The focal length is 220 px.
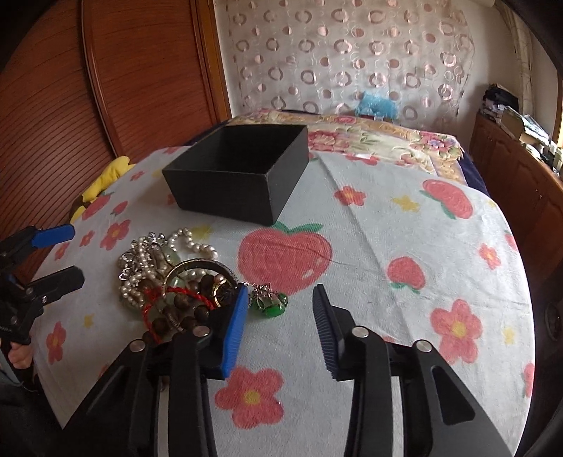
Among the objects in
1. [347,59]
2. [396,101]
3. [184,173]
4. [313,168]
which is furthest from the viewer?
[396,101]

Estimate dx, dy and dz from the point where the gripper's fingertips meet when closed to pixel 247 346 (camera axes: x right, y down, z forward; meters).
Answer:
(-0.023, 0.037, 0.002)

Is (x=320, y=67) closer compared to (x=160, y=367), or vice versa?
(x=160, y=367)

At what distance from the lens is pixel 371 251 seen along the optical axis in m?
0.174

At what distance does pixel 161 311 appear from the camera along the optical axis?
5.42 inches

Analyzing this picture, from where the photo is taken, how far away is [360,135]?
101.4 centimetres

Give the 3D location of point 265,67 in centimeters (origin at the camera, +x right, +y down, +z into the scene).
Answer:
(-14.5, -164.0, 162.3)

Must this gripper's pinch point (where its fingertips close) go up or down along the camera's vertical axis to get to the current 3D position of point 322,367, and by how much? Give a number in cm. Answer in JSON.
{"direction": "down", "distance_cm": 4.5}

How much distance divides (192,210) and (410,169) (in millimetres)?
294

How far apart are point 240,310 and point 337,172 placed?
223 millimetres

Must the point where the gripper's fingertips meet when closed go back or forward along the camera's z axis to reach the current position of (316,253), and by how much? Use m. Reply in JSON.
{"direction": "forward", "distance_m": 0.050}

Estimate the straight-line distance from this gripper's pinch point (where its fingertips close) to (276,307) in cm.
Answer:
1.5

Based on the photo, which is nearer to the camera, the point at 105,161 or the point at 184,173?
the point at 184,173

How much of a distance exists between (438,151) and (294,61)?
1.498 m

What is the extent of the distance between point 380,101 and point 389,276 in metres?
1.981

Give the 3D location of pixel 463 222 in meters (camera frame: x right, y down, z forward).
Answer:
(0.210, -0.016, 0.182)

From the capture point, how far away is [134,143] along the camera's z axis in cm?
76.4

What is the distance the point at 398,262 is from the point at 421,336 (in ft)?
0.219

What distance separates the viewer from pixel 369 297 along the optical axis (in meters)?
0.145

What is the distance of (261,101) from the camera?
1.913 metres

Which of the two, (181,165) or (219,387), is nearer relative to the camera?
(219,387)

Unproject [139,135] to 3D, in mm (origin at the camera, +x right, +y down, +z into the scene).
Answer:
(-658, -475, 773)

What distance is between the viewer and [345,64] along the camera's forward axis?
4.529ft

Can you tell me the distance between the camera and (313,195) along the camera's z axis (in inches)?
9.16

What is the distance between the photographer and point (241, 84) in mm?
1822

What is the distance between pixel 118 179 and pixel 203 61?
1101 mm

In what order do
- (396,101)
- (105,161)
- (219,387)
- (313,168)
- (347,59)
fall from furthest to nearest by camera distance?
1. (396,101)
2. (347,59)
3. (105,161)
4. (313,168)
5. (219,387)
